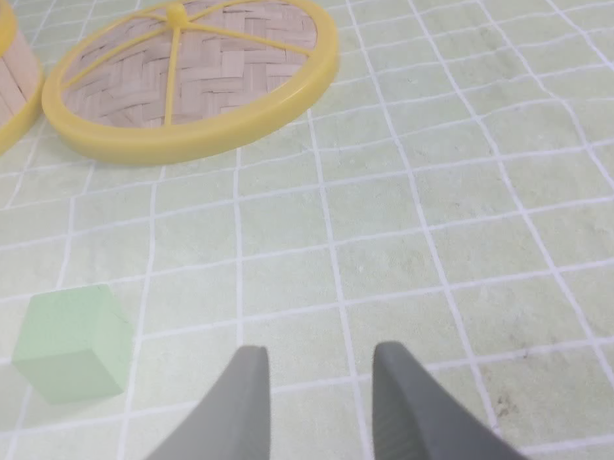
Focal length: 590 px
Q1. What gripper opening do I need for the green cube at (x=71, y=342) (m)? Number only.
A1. 0.048

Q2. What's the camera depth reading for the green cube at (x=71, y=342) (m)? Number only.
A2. 0.219

